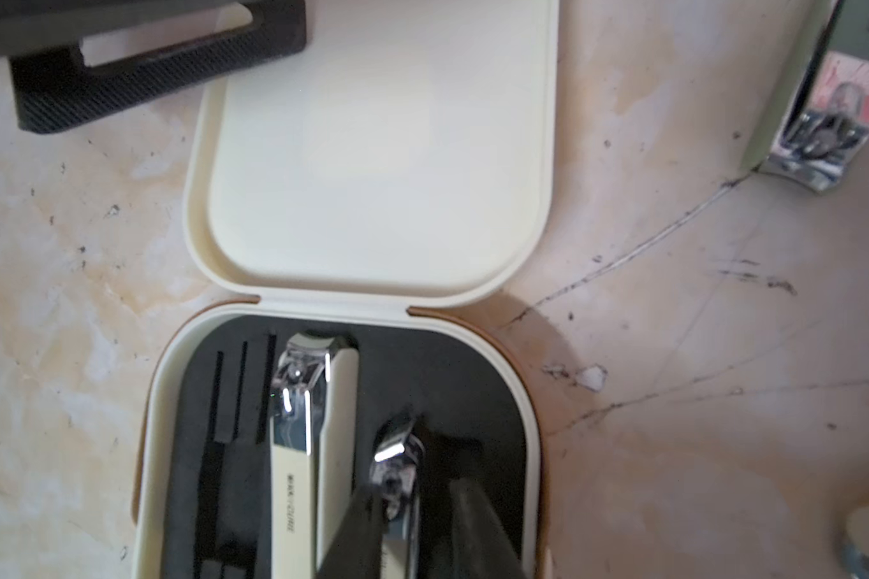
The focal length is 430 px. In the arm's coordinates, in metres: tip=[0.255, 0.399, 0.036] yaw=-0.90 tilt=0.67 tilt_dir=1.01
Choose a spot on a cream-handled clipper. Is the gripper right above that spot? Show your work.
Cream-handled clipper: at (306, 464)
Spot straight below the gripper: (414, 518)
Offset right in the image ≈ -0.028 m
Offset up in the image ≈ 0.010 m
Image right, in the arm's axes = (cos(yaw), sin(yaw)) = (cos(-0.90), sin(-0.90)) = (0.622, -0.783)
Image up, in the arm's axes = (-sin(yaw), cos(yaw)) = (0.783, 0.622)
Move = offset right × image right + offset up × image up = -0.028 × (0.622, -0.783) + 0.010 × (0.783, 0.622) = (-0.010, 0.028) m
Target = tip + move = (0.255, 0.399) + (-0.010, 0.028) = (0.245, 0.427) m
Length of the move = √((-0.010)² + 0.028²) = 0.030 m
Lined up (within 0.02 m)? 0.030 ≥ 0.02, so no
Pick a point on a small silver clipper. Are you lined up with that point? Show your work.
Small silver clipper: at (397, 464)
Spot straight below the gripper: (414, 518)
Offset right in the image ≈ -0.004 m
Offset up in the image ≈ 0.011 m
Image right, in the arm's axes = (cos(yaw), sin(yaw)) = (cos(-0.90), sin(-0.90)) = (0.622, -0.783)
Image up, in the arm's axes = (-sin(yaw), cos(yaw)) = (0.783, 0.622)
Move = offset right × image right + offset up × image up = -0.004 × (0.622, -0.783) + 0.011 × (0.783, 0.622) = (0.006, 0.010) m
Target = tip + move = (0.255, 0.399) + (0.006, 0.010) = (0.261, 0.409) m
Length of the move = √(0.006² + 0.010²) = 0.012 m
Lined up (within 0.02 m)? 0.012 < 0.02, so yes
